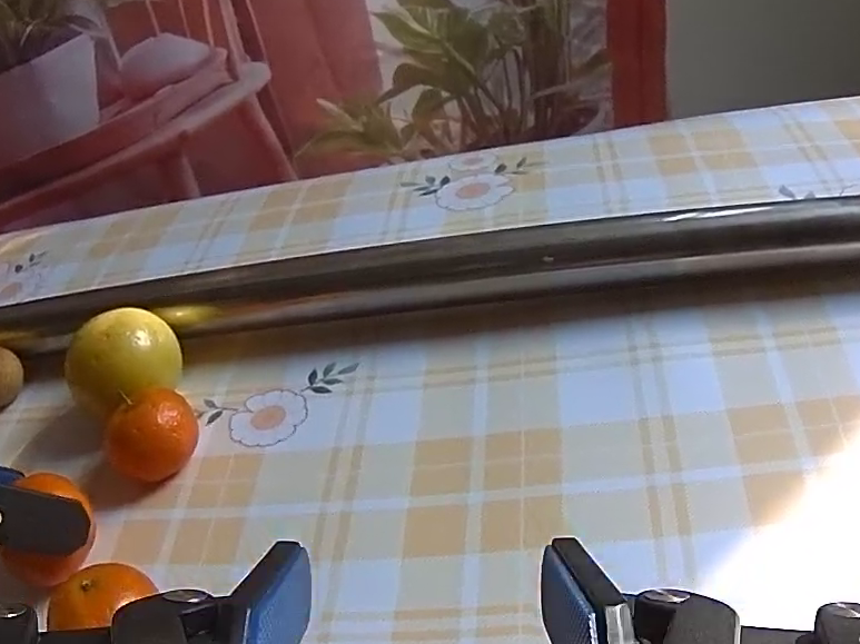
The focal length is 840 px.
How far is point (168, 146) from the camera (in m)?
0.72
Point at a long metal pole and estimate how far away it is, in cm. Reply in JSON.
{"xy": [639, 250], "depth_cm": 30.2}
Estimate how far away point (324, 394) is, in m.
0.31
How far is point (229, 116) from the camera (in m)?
0.74
